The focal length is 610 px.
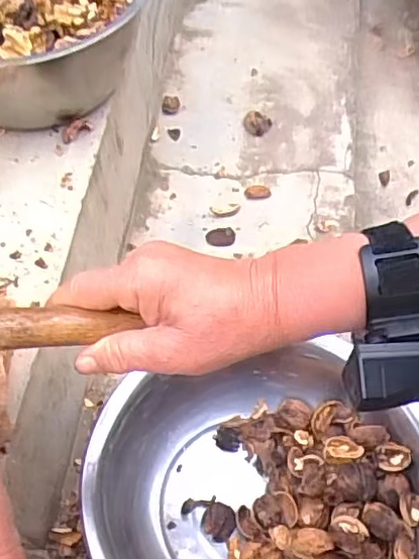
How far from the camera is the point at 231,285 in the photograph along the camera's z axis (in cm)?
32.6

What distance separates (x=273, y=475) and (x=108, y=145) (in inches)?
14.13

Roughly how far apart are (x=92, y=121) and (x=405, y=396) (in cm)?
41.6

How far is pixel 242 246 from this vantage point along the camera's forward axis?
2.358 feet

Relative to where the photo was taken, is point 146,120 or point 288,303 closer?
point 288,303

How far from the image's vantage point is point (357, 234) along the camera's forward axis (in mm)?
339

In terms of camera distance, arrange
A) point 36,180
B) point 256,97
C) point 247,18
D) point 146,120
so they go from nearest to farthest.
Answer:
1. point 36,180
2. point 146,120
3. point 256,97
4. point 247,18

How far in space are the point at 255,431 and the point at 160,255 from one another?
12.14 inches

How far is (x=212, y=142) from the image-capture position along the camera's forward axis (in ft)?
2.641

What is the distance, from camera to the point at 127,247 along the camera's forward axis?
0.705 meters

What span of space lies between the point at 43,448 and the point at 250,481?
0.196 metres

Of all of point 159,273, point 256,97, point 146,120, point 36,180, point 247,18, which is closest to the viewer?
point 159,273

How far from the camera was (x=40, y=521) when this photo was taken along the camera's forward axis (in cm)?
49.3

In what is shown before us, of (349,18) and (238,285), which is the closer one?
(238,285)

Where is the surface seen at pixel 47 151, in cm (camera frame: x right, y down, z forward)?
(-15.1, -11.7, 58.4)

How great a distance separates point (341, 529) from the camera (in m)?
0.485

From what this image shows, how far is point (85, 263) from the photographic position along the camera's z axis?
0.568 m

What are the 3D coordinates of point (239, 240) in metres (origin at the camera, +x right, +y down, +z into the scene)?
(0.036, -0.044, 0.720)

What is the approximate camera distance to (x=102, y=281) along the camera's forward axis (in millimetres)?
332

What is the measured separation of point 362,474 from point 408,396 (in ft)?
0.744

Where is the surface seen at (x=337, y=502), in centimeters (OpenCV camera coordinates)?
(11.4, 19.8, 52.0)

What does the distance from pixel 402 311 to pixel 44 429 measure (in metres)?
0.313

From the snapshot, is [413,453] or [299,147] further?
[299,147]
